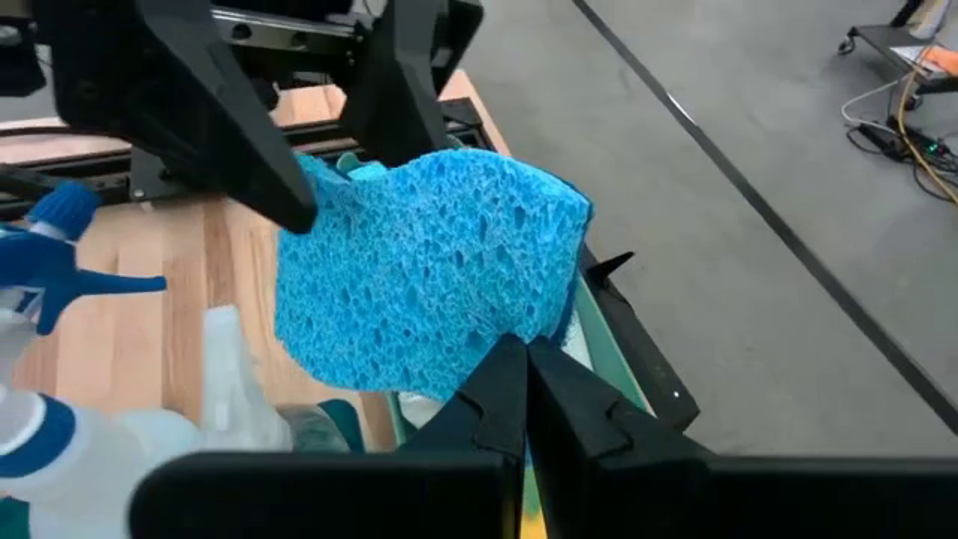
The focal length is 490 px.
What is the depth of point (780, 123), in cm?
227.9
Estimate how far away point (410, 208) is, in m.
0.124
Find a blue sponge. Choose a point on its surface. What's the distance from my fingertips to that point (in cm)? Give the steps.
Where the fingertips would meet: pixel (527, 355), depth ≈ 10.9 cm
Blue sponge: pixel (427, 270), depth ≈ 12.2 cm
Forward = object depth − fingertip depth = 12.2 − 10.9 = 1.3 cm
Right of the fingertips ≈ -2.4 cm
Down from the fingertips ≈ -1.9 cm
Straight-line distance = √(forward² + right² + down²) = √(1.3² + (-2.4)² + (-1.9)²) = 3.3 cm
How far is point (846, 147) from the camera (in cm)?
223.0
